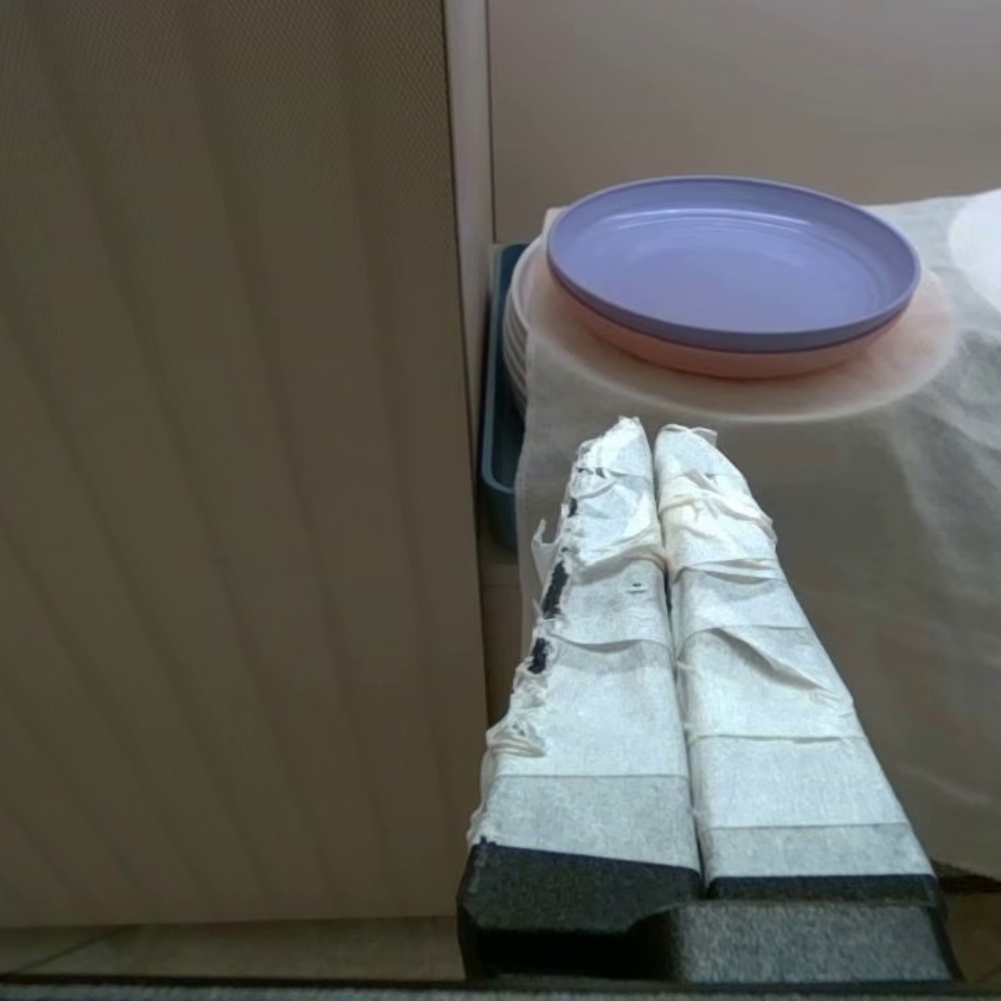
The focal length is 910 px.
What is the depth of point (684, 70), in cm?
63.5
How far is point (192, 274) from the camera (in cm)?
30.5
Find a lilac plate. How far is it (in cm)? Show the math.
Location: (725, 262)
Edge pixels: (548, 250), (917, 278)
Span in the image = sqrt((917 - 548)^2 + (278 - 250)^2) = 370 px
Actual span ≈ 19.2 cm
Depth = focal length * actual span / span in the image = 910 * 19.2 / 370 = 47.2 cm
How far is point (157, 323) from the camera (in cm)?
31.6
